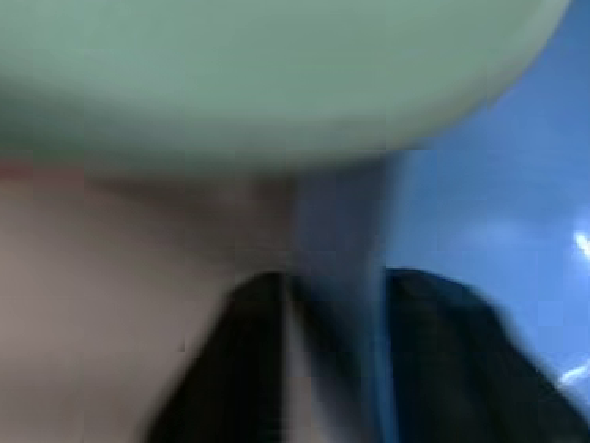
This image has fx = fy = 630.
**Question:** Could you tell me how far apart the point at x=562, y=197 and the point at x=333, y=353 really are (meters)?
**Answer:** 0.094 meters

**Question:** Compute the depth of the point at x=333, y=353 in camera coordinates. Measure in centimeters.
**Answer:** 8.5 centimeters

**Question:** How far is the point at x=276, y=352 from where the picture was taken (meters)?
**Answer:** 0.074 meters

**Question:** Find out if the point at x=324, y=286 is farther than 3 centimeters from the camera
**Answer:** yes

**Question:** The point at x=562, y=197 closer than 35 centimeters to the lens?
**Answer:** yes

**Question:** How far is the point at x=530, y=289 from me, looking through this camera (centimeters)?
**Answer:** 15.4 centimeters

